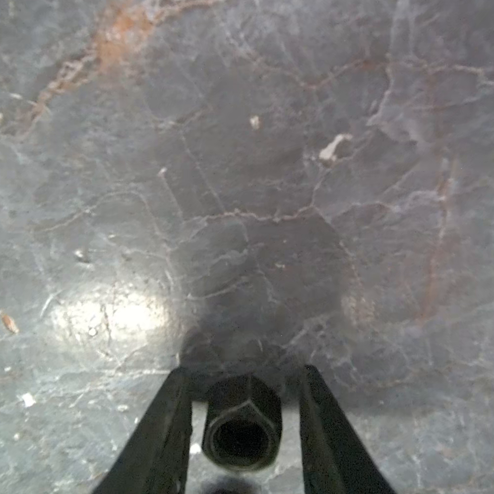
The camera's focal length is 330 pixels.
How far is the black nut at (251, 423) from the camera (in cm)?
8.7
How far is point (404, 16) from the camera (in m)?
0.074
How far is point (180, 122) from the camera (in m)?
0.081
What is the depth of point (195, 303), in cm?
9.2
